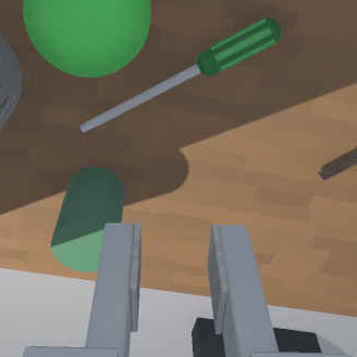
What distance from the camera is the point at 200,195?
0.953ft

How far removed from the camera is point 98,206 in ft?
0.797

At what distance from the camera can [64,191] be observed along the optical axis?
28.5 cm

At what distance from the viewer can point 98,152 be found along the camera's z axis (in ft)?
0.881

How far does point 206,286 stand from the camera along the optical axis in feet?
1.116

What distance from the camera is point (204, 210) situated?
0.298 meters

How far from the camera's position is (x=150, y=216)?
0.299 m

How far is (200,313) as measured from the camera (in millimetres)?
1680

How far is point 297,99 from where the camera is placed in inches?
10.00
